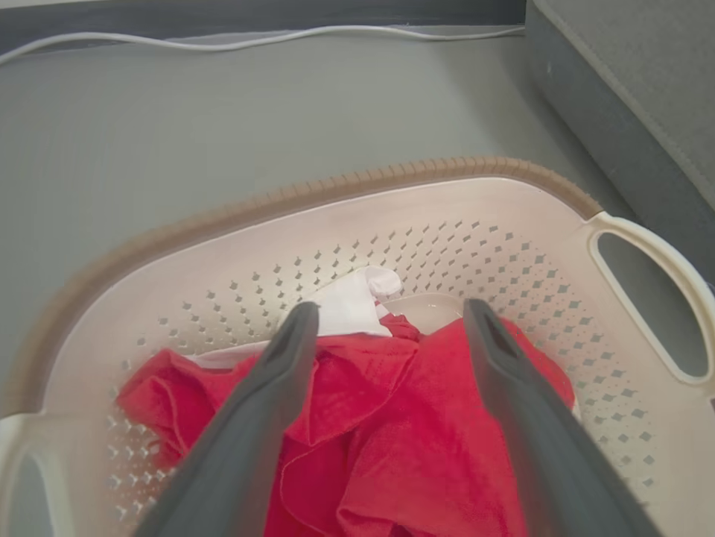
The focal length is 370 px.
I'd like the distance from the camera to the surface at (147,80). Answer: The camera is separated from the surface at (147,80) by 16.1 inches.
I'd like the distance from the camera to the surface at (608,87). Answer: The camera is separated from the surface at (608,87) by 12.5 inches.
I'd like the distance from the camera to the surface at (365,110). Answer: The camera is separated from the surface at (365,110) by 17.8 inches.
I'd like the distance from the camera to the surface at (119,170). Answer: The camera is separated from the surface at (119,170) by 14.0 inches.
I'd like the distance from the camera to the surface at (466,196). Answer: The camera is separated from the surface at (466,196) by 9.0 inches.
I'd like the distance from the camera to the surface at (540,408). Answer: The camera is separated from the surface at (540,408) by 2.5 inches.
